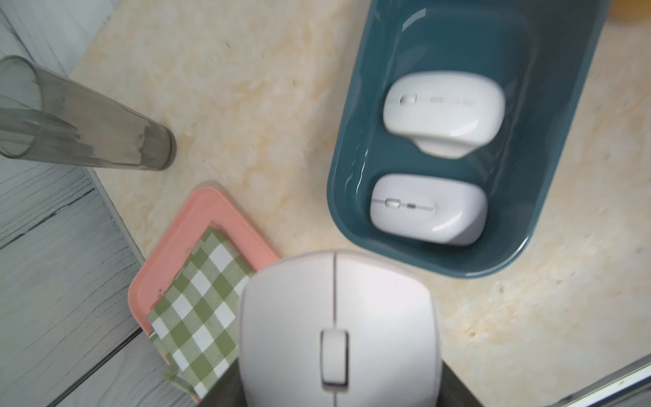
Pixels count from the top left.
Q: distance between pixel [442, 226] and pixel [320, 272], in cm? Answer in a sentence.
My estimate is 19.8 cm.

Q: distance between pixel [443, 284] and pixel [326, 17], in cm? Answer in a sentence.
My estimate is 29.9 cm.

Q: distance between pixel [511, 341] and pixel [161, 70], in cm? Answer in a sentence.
My estimate is 51.4 cm.

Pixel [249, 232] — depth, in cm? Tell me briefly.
Approximately 30.4 cm.

